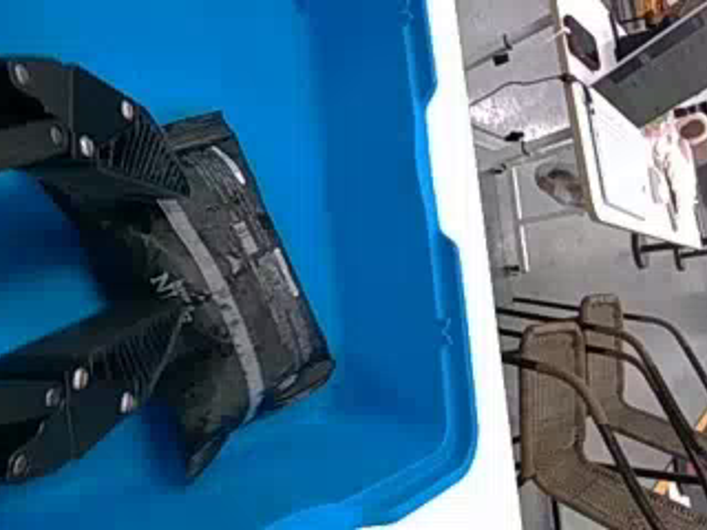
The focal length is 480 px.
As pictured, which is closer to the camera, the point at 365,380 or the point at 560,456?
the point at 365,380

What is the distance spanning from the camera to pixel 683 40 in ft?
2.973

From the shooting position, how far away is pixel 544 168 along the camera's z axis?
1384 millimetres

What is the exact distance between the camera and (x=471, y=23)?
7.644 ft

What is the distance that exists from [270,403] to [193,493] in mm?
49

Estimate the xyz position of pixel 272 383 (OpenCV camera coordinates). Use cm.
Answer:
(-3.6, 5.3, 21.2)

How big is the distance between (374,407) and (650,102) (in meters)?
1.152

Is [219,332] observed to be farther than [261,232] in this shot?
No

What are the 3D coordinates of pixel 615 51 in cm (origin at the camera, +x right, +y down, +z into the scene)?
(66.8, -54.6, 123.0)

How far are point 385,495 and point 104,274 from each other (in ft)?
0.478

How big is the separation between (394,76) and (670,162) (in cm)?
151.5

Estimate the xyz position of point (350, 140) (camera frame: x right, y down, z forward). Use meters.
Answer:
(-0.002, -0.075, 0.287)

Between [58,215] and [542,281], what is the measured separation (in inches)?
96.60

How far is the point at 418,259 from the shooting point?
10.19 inches

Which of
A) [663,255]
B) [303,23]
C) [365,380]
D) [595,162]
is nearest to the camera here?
[365,380]

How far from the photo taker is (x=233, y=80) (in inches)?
10.27

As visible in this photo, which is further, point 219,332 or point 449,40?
point 449,40

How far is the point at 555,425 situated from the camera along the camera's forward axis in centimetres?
133.7

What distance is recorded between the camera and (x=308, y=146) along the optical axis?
0.293 meters

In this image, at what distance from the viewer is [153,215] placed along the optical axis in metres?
0.179

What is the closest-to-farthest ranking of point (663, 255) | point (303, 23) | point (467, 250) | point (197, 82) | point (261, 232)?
1. point (261, 232)
2. point (197, 82)
3. point (303, 23)
4. point (467, 250)
5. point (663, 255)

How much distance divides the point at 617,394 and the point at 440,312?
175.9 centimetres

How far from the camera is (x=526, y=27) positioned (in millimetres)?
1083
